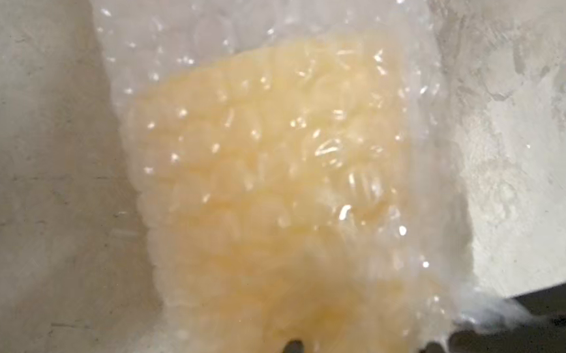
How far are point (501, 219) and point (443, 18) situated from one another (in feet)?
0.34

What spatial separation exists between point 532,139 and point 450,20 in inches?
3.16

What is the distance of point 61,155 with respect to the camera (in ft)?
0.52

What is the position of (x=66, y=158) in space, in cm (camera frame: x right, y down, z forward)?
(-6.8, -0.7, 15.9)

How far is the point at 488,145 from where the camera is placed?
0.22 m

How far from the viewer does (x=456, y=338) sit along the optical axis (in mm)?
109

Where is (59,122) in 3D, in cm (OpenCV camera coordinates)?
(-7.2, -1.8, 15.9)

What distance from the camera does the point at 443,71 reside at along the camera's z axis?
0.705 ft

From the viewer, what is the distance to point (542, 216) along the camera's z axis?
0.743 ft

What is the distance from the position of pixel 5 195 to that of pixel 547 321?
0.15 metres

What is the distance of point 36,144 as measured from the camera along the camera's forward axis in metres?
0.16

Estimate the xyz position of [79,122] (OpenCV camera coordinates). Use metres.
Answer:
(-0.066, -0.018, 0.161)

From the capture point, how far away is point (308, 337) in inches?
4.04

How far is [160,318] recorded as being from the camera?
162 millimetres

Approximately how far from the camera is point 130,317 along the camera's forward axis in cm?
16.0

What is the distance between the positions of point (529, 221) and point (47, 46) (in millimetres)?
229
